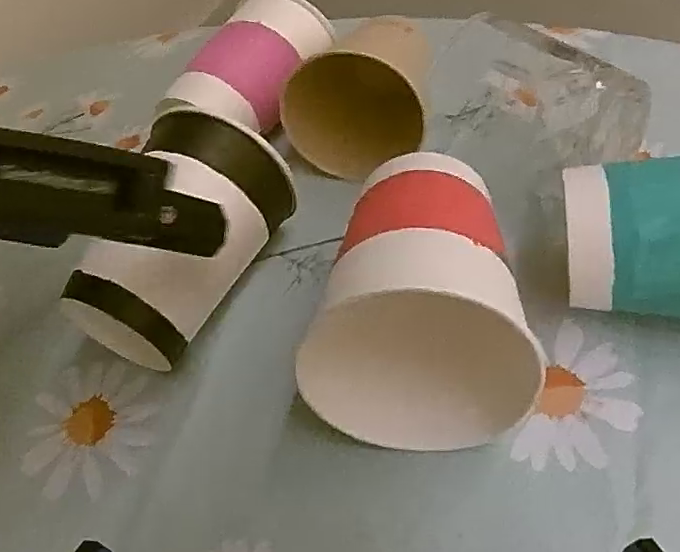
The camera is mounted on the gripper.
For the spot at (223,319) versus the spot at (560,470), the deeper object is the spot at (223,319).
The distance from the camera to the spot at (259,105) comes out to 12.2 inches.
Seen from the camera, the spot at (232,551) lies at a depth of 7.4 inches.
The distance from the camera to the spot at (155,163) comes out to 6.1 inches.
